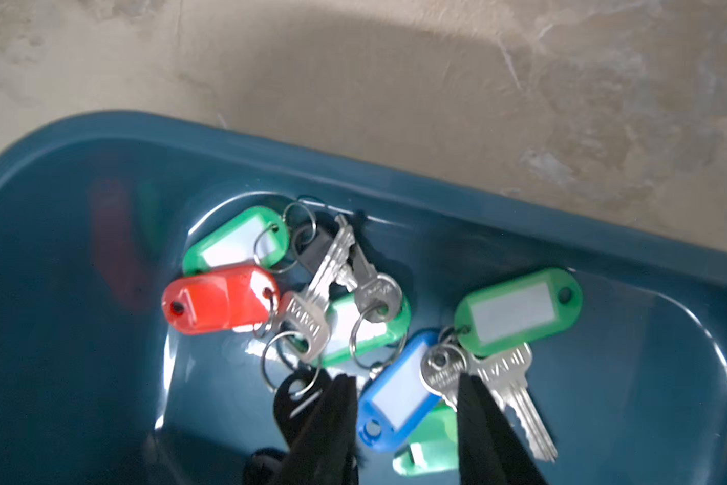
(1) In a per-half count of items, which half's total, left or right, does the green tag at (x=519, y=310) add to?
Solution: right
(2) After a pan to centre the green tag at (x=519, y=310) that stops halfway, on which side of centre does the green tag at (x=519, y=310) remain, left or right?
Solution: right
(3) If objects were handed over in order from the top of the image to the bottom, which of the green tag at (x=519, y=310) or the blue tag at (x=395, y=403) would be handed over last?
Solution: the blue tag
